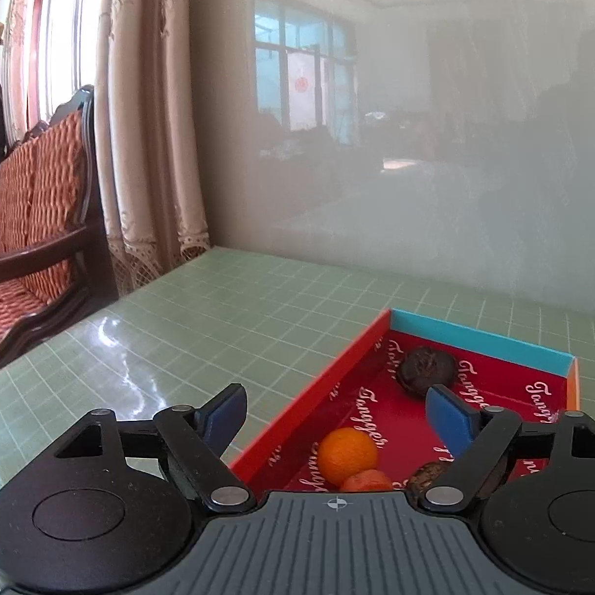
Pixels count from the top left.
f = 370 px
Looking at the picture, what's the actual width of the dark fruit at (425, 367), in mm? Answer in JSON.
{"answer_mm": 46}
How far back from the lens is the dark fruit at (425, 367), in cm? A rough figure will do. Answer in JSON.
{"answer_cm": 28}
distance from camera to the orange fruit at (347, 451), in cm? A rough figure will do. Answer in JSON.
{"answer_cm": 20}
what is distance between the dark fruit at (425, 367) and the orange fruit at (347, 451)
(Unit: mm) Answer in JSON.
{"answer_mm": 107}
